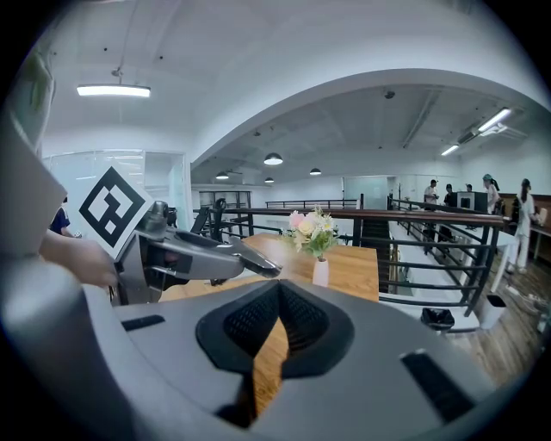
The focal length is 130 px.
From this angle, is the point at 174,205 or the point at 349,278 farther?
the point at 174,205

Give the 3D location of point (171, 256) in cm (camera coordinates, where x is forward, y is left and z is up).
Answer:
(9.9, 9.9, -3.5)

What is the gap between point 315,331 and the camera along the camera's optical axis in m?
0.062

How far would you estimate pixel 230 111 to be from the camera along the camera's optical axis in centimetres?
160.3

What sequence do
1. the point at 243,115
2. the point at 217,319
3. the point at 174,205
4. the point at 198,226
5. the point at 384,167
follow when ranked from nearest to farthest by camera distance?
the point at 217,319 → the point at 243,115 → the point at 198,226 → the point at 174,205 → the point at 384,167

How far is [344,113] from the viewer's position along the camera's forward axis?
250.4 centimetres

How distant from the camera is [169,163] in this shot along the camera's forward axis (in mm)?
2774

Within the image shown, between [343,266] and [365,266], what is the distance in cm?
11.5

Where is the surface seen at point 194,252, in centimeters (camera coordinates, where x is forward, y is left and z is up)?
(11.1, 8.1, -3.3)

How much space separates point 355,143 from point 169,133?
18.331 ft

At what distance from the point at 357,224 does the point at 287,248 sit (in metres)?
0.588

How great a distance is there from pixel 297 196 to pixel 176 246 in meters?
6.541

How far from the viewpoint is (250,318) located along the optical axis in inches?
2.78

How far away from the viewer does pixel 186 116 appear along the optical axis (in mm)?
2256

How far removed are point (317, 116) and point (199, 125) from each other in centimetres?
288.0

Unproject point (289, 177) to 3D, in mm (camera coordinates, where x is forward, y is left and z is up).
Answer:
(6037, -545, 1997)

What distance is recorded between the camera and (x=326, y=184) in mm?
5641

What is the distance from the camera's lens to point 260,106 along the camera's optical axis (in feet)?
4.074

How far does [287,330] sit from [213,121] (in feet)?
9.564

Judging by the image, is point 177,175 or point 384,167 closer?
point 177,175

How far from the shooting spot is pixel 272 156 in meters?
3.129

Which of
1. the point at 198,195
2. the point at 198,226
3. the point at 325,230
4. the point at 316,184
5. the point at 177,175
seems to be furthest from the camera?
the point at 316,184

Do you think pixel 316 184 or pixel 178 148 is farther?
pixel 316 184
